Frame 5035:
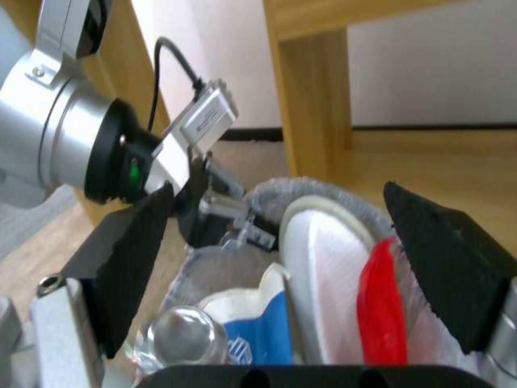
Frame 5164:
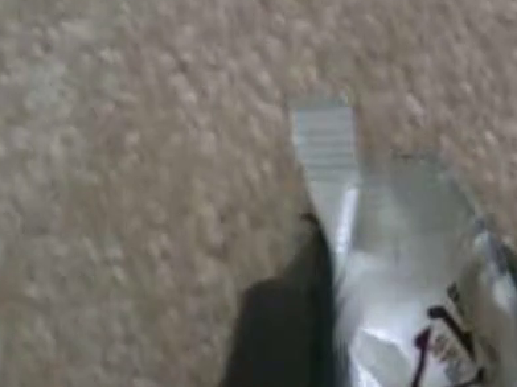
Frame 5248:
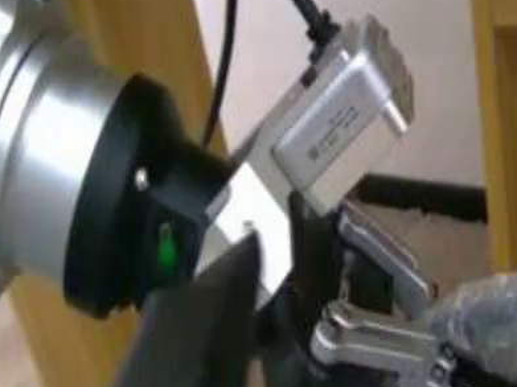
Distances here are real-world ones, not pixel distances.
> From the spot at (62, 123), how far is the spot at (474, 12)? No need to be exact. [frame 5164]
I'd say 7cm.
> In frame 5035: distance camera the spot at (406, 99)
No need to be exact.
It's 78cm away.
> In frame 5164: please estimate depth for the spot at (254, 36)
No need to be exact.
Roughly 12cm from the viewpoint.
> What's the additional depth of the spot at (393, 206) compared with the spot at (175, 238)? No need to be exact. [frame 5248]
Something like 85cm.
